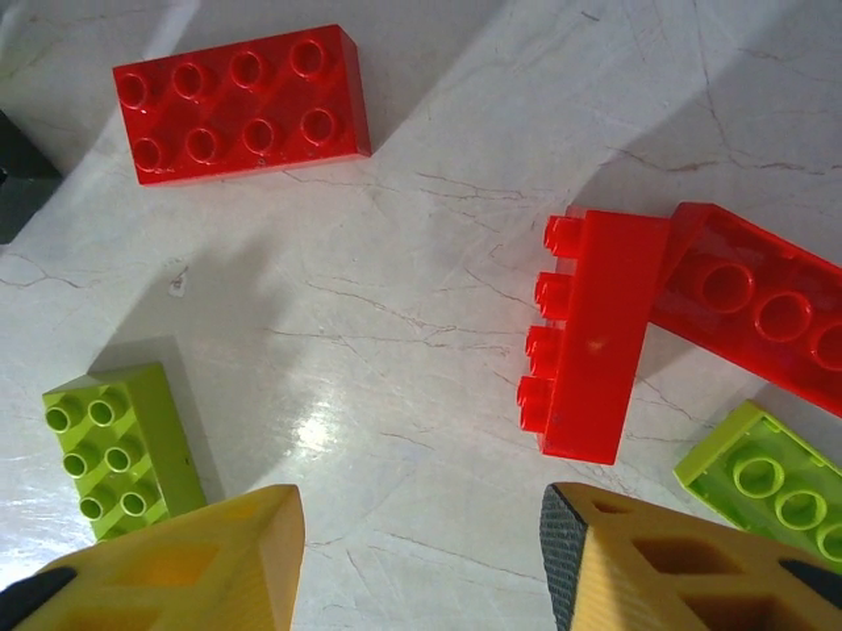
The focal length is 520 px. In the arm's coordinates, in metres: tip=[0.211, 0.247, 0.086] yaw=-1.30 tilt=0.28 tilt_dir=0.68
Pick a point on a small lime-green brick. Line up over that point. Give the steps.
Small lime-green brick: at (119, 441)
Going straight down, the gripper lands at: (448, 380)
Offset right in the picture ≈ -0.103 m
Offset up in the picture ≈ -0.017 m
Picture right, in the arm's axes = (cos(yaw), sin(yaw)) = (cos(-1.30), sin(-1.30)) = (0.267, -0.964)
Picture up, in the arm's axes = (-sin(yaw), cos(yaw)) = (0.964, 0.267)
Move = offset right × picture right + offset up × picture up = -0.103 × (0.267, -0.964) + (-0.017) × (0.964, 0.267) = (-0.044, 0.095) m
Target = tip + move = (0.211, 0.247) + (-0.044, 0.095) = (0.167, 0.342) m
Distance to move = √((-0.044)² + 0.095²) = 0.105 m
Lined up before moving (within 0.02 m)? 0.105 ≥ 0.02, so no
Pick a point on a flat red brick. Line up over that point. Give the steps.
Flat red brick: at (244, 103)
Going straight down, the gripper lands at: (448, 380)
Offset right in the picture ≈ -0.051 m
Offset up in the picture ≈ 0.082 m
Picture right, in the arm's axes = (cos(yaw), sin(yaw)) = (cos(-1.30), sin(-1.30)) = (0.267, -0.964)
Picture up, in the arm's axes = (-sin(yaw), cos(yaw)) = (0.964, 0.267)
Move = offset right × picture right + offset up × picture up = -0.051 × (0.267, -0.964) + 0.082 × (0.964, 0.267) = (0.065, 0.071) m
Target = tip + move = (0.211, 0.247) + (0.065, 0.071) = (0.276, 0.318) m
Distance to move = √(0.065² + 0.071²) = 0.096 m
Lined up before moving (within 0.02 m)? 0.096 ≥ 0.02, so no
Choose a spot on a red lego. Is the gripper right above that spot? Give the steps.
Red lego: at (592, 335)
Going straight down, the gripper lands at: (448, 380)
Offset right in the picture ≈ 0.038 m
Offset up in the picture ≈ 0.024 m
Picture right, in the arm's axes = (cos(yaw), sin(yaw)) = (cos(-1.30), sin(-1.30)) = (0.267, -0.964)
Picture up, in the arm's axes = (-sin(yaw), cos(yaw)) = (0.964, 0.267)
Move = offset right × picture right + offset up × picture up = 0.038 × (0.267, -0.964) + 0.024 × (0.964, 0.267) = (0.033, -0.030) m
Target = tip + move = (0.211, 0.247) + (0.033, -0.030) = (0.244, 0.217) m
Distance to move = √(0.033² + (-0.030)²) = 0.045 m
Lined up (within 0.02 m)? 0.045 ≥ 0.02, so no
